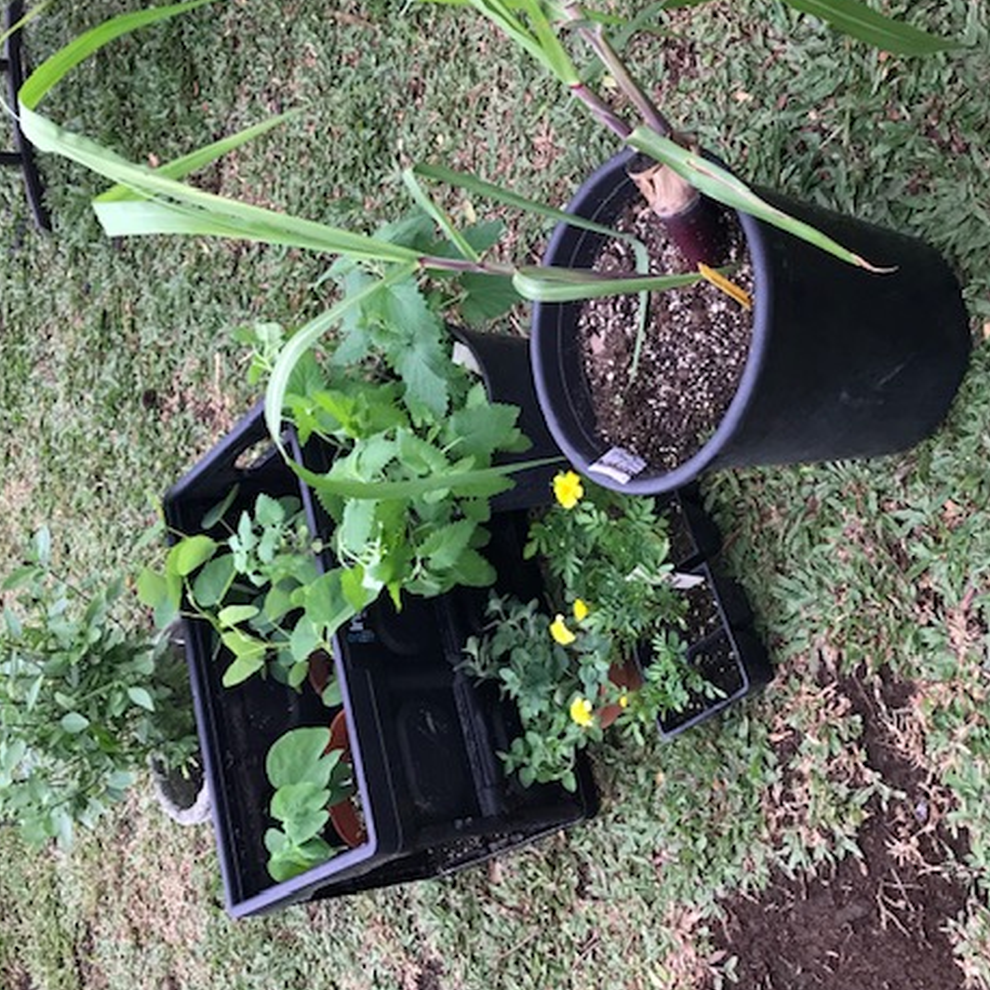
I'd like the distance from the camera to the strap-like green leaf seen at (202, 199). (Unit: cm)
approximately 154.1cm
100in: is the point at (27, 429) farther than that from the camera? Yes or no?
yes
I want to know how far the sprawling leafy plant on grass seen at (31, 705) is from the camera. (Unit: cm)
approximately 230.6cm
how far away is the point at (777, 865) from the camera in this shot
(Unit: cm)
approximately 206.6cm
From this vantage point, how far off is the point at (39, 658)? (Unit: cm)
approximately 236.4cm
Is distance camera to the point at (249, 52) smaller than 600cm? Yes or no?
yes
